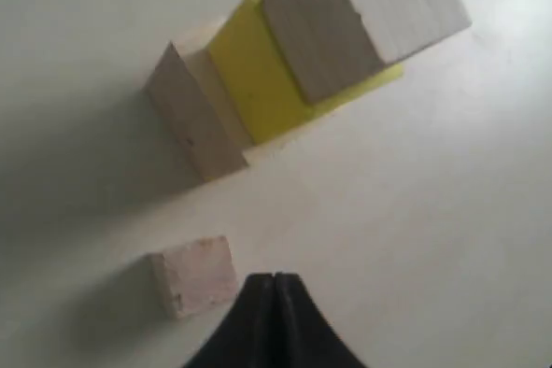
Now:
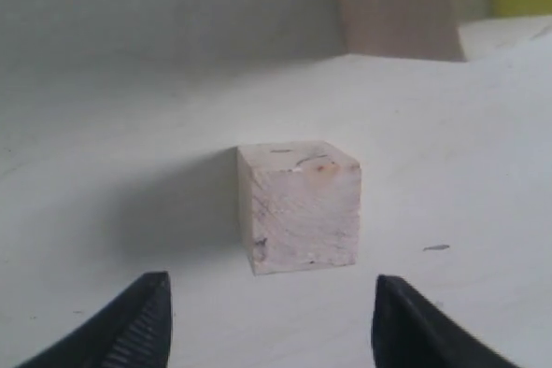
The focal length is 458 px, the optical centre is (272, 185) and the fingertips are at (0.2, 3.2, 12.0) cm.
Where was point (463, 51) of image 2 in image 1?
[246, 161]
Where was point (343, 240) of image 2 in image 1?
[228, 284]
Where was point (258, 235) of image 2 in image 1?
[175, 293]
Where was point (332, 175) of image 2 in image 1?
[210, 245]
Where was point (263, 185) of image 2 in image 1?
[171, 261]
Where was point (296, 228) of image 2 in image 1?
[197, 283]
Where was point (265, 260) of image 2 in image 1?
[183, 307]
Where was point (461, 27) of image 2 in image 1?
[243, 151]
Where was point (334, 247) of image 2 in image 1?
[224, 290]
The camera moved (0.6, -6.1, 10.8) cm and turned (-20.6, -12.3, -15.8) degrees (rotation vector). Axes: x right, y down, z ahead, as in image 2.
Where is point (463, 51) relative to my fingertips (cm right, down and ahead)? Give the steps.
Same point in image 1: (246, 161)
Lens distortion: small
With the camera's turn undone = (246, 161) rotated by (20.6, 12.3, 15.8) degrees = (380, -8)
Parallax in x = 380 − 463 = -83 px
Pixels from centre = 380 − 272 = 108 px
Depth = (focal length × move right − pixels from centre × move ahead) ÷ parallax = (458 × 0.6 − 108 × 10.8) ÷ (-83) = (274.8 − 1166.4) ÷ (-83) = -891.6 ÷ (-83) = 10.7 cm
Right of the camera = (x − centre x) × depth ÷ focal length = (463 − 272) × 10.7 ÷ 458 = 4.5 cm
Down from the camera = (y − centre y) × depth ÷ focal length = (51 − 185) × 10.7 ÷ 458 = -3.1 cm
Offset = (right, down, depth) − fingertips = (4.5, -3.1, 10.7) − (0.2, 3.2, 12.0) = (4.3, -6.3, -1.3) cm
Between the fingers? no
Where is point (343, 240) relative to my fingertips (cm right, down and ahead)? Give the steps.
Same point in image 1: (228, 284)
Lens distortion: small
With the camera's turn undone = (228, 284) rotated by (20.6, 12.3, 15.8) degrees = (324, 117)
Parallax in y = 117 − 240 = -123 px
Pixels from centre = 117 − 185 = -68 px
Depth = (focal length × move down − pixels from centre × move ahead) ÷ parallax = (458 × (-6.1) − (-68) × 10.8) ÷ (-123) = (-2793.8 − (-734.4)) ÷ (-123) = -2059.4 ÷ (-123) = 16.7 cm
Right of the camera = (x − centre x) × depth ÷ focal length = (343 − 272) × 16.7 ÷ 458 = 2.6 cm
Down from the camera = (y − centre y) × depth ÷ focal length = (240 − 185) × 16.7 ÷ 458 = 2.0 cm
Offset = (right, down, depth) − fingertips = (2.6, 2.0, 16.7) − (0.2, 3.2, 12.0) = (2.4, -1.2, 4.7) cm
Between the fingers? no
